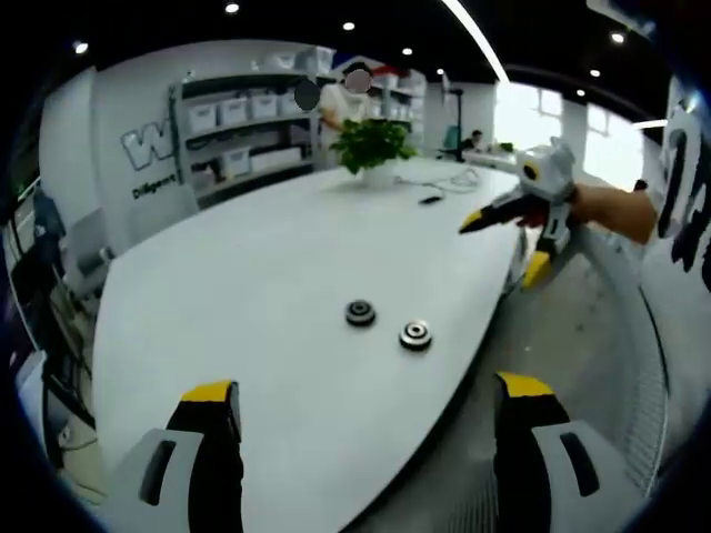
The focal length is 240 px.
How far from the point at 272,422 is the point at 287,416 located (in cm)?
1.8

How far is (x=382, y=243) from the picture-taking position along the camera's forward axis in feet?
1.753

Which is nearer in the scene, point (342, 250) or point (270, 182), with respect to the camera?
point (342, 250)

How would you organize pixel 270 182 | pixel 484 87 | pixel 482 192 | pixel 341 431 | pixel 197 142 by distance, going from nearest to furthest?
1. pixel 341 431
2. pixel 482 192
3. pixel 197 142
4. pixel 270 182
5. pixel 484 87

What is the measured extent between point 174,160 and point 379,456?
108.48 inches

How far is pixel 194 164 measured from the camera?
188.7 centimetres

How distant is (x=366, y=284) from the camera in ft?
1.336

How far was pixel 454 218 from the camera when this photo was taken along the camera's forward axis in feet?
2.165

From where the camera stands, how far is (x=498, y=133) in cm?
373.1

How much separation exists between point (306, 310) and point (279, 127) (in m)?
2.944

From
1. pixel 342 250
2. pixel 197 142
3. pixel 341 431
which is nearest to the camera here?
pixel 341 431

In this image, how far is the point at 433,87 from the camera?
3819 mm

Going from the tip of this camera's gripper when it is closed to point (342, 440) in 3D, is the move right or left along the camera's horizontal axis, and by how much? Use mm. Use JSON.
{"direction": "left", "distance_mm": 24}

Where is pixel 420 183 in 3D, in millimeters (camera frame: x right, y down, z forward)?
(270, -416, 1028)

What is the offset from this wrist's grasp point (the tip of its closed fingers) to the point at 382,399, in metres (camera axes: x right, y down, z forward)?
(0.018, 0.081, 0.119)

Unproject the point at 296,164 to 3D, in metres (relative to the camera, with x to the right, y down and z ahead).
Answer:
(-0.755, -1.221, 2.403)

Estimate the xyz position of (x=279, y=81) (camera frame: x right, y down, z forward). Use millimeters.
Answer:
(-935, -2143, 1878)

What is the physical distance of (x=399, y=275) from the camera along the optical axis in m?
0.426

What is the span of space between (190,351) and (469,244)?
0.603 m

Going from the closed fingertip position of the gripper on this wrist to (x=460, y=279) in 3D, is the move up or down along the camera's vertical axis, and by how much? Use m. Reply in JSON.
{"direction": "up", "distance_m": 0.046}

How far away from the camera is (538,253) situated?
0.729ft

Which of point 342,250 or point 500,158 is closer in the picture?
point 342,250

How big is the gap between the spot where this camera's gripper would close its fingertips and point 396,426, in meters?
0.139

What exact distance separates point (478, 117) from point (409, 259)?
528.2 cm

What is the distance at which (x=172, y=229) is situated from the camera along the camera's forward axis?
2.522 ft

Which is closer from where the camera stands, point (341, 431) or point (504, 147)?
point (341, 431)

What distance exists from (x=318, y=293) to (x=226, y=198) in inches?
101.57
